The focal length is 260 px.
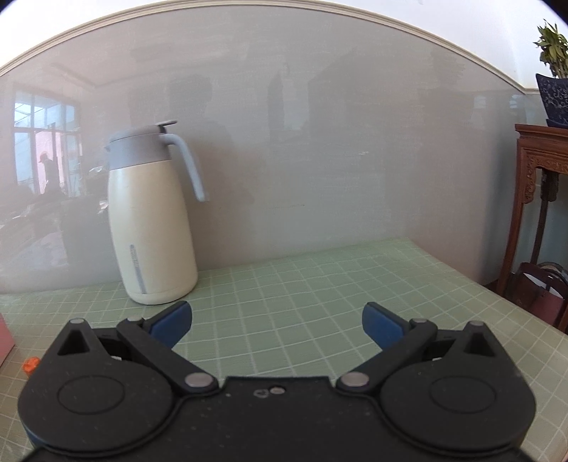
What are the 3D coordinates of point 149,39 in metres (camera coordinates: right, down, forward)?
(-0.245, -0.384, 0.347)

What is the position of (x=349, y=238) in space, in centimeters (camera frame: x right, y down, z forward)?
(15.5, -0.6, 56.3)

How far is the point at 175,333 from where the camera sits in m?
0.108

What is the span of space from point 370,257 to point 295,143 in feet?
0.860

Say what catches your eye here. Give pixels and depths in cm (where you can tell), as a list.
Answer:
- small orange fruit (30, 365)
- green mat (319, 284): 41.4 cm
- grey lid (140, 149): 31.5 cm
- carved wooden stand (529, 184)

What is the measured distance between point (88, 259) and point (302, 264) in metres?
0.439

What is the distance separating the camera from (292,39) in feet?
1.345

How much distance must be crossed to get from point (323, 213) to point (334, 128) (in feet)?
0.576

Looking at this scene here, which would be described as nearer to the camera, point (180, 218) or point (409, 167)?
point (180, 218)

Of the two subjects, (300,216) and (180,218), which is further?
(300,216)

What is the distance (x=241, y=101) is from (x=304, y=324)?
1.278ft

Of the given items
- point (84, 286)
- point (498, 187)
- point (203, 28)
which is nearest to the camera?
point (203, 28)

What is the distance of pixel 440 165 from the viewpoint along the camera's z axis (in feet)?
1.878

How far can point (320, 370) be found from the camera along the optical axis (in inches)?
9.65

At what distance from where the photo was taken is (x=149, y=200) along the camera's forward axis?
0.334m

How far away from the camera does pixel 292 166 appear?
491mm

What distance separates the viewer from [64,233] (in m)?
0.416

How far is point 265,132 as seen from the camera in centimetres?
46.0
